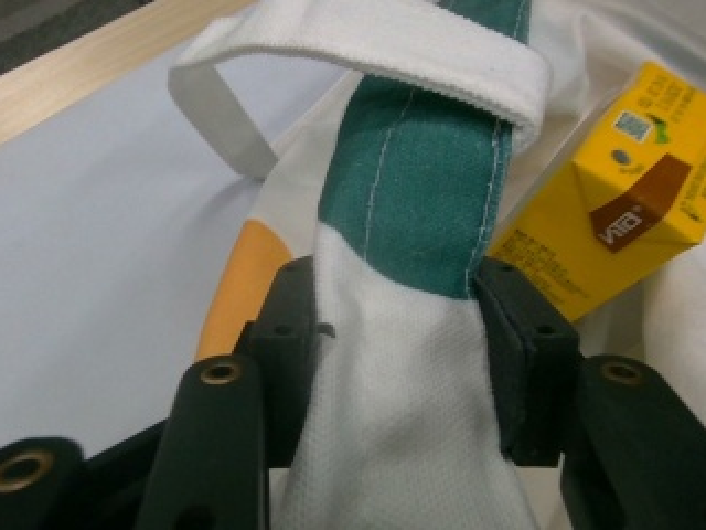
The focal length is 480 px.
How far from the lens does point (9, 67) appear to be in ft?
4.074

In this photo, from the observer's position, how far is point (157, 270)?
0.227 meters

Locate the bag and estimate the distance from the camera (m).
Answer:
[400,365], 0.089 m

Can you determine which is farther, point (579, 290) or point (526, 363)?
point (579, 290)

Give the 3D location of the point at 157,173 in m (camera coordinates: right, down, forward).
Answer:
(-0.105, -0.049, 0.257)

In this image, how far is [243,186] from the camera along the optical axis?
0.844ft

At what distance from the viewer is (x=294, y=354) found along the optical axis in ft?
0.250

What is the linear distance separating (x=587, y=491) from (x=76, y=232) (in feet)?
0.794

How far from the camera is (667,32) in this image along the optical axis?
216 mm

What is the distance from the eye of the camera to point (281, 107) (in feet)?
0.964

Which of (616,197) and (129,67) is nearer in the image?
(616,197)

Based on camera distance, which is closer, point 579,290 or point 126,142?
point 579,290

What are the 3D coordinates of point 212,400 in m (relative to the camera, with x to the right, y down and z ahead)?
(-0.019, 0.019, 0.065)

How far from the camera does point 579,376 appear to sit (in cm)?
7.3

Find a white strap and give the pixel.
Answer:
(378,54)

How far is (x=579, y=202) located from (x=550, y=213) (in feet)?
0.035

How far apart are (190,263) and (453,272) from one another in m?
0.166

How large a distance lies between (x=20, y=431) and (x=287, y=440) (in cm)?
16.5

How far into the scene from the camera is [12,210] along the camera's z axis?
0.778 ft
